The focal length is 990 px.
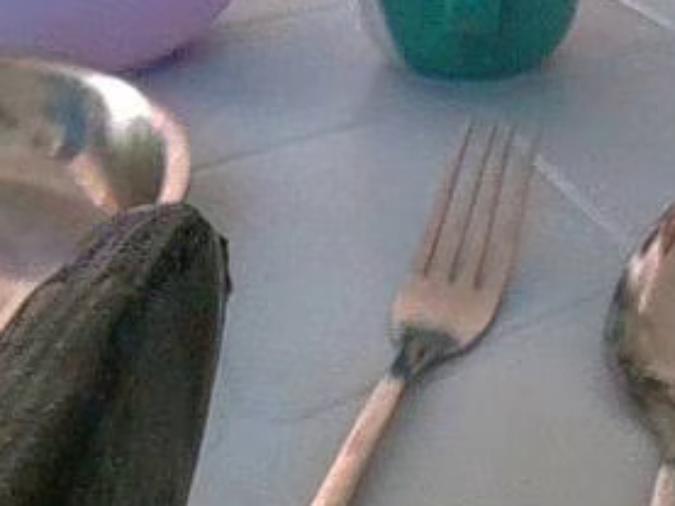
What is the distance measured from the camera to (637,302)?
0.210 m

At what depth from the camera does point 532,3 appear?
0.304 m

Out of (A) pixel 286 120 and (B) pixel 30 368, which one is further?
(A) pixel 286 120

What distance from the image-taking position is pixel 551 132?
303mm

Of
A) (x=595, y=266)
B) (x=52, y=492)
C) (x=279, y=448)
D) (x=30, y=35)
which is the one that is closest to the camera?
(x=52, y=492)

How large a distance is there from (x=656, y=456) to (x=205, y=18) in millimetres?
214

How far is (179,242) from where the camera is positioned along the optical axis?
8.9 cm

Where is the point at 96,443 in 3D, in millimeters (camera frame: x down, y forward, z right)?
(13, 67, -16)

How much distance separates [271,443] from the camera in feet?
0.642

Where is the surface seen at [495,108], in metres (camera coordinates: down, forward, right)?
(-0.047, 0.318, 0.052)

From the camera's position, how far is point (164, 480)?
83 millimetres

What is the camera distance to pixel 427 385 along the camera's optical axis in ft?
0.684

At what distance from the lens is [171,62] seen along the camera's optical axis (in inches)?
13.86

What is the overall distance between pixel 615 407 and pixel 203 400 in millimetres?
126

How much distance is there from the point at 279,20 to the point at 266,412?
223 mm

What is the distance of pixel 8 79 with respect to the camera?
0.909ft

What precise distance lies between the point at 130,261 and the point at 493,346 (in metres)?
0.146

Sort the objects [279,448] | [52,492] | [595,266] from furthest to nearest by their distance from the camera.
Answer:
[595,266] > [279,448] > [52,492]

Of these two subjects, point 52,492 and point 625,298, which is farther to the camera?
point 625,298

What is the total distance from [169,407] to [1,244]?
180 millimetres

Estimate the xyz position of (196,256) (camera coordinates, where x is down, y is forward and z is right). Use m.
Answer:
(0.000, 0.093, -0.013)

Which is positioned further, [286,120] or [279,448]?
[286,120]

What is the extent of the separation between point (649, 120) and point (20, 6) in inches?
7.71
